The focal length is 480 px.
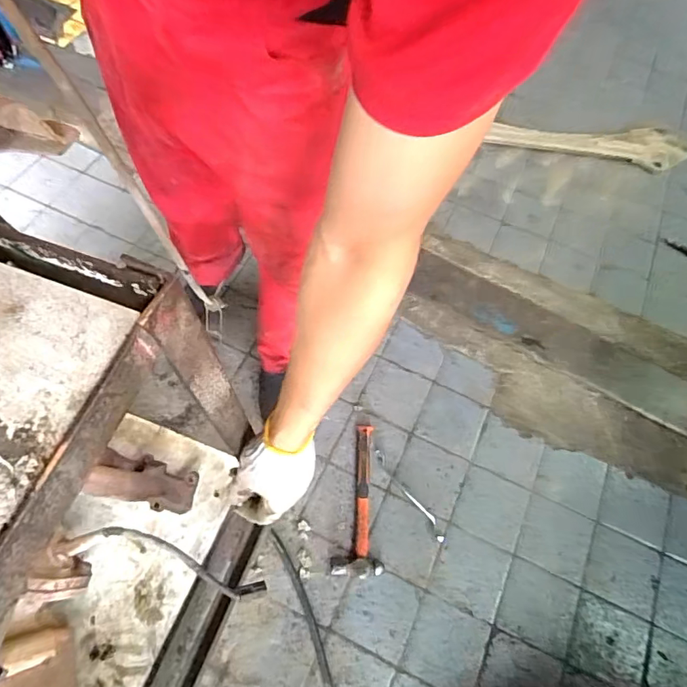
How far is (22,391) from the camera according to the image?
293 mm

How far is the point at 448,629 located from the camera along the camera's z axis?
3.300ft

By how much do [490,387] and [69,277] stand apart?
1.105m

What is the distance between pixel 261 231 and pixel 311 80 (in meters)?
0.249

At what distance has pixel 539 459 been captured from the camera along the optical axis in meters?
1.182

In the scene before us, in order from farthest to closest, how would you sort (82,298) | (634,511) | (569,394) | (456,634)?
(569,394) > (634,511) > (456,634) > (82,298)

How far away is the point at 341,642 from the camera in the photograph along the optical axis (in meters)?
0.987

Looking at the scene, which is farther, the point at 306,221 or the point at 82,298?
the point at 306,221

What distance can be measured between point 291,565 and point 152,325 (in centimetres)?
88.3

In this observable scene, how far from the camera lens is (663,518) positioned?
1123 millimetres

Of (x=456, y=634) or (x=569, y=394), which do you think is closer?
(x=456, y=634)

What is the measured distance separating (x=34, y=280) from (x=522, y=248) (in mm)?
1421

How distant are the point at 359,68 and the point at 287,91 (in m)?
0.299

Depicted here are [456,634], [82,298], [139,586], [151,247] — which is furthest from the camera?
[151,247]

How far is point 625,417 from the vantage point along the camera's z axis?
4.107ft

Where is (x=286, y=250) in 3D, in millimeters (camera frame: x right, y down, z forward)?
(-89, -144, 748)

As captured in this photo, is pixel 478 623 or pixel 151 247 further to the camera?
pixel 151 247

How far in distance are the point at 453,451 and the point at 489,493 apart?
123mm

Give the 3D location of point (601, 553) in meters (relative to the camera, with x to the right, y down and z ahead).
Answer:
(0.577, 0.470, 1.084)

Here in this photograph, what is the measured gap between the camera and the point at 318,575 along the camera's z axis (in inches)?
40.95

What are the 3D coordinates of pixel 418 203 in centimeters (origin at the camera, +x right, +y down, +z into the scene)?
(4.9, -9.1, 31.4)

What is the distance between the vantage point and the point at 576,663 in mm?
990

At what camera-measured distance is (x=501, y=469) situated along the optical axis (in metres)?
1.171
